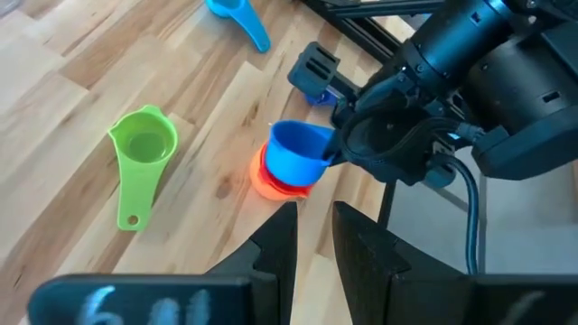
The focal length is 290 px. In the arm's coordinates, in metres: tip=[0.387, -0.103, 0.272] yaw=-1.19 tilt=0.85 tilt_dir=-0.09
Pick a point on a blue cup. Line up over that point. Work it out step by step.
Blue cup: at (295, 165)
Going straight down, the gripper lands at: (191, 262)
Error right in the picture ≈ 0.073 m
Error up in the picture ≈ 0.091 m
Picture right, in the arm's axes = (cos(yaw), sin(yaw)) = (cos(-1.19), sin(-1.19)) = (0.372, -0.928)
Picture up, in the arm's axes = (-sin(yaw), cos(yaw)) = (0.928, 0.372)
Move = error right · picture right + error up · picture up = 0.073 · (0.372, -0.928) + 0.091 · (0.928, 0.372) = (0.112, -0.034) m
New position = tip + move = (0.387, -0.103) + (0.112, -0.034) = (0.499, -0.137) m
Length of the move = √(0.112² + (-0.034)²) = 0.117 m
Lined up already (within 0.02 m)? 0.117 ≥ 0.02, so no
